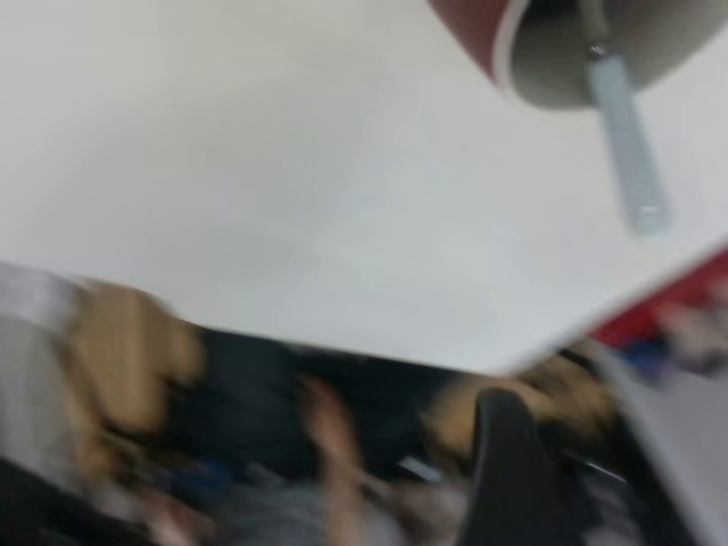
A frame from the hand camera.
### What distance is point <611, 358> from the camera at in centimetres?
152.6

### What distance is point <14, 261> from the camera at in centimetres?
35.7

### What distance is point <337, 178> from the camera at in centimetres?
38.5

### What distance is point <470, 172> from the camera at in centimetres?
42.0

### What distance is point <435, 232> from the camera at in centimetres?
46.4

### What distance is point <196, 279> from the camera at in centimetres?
42.2

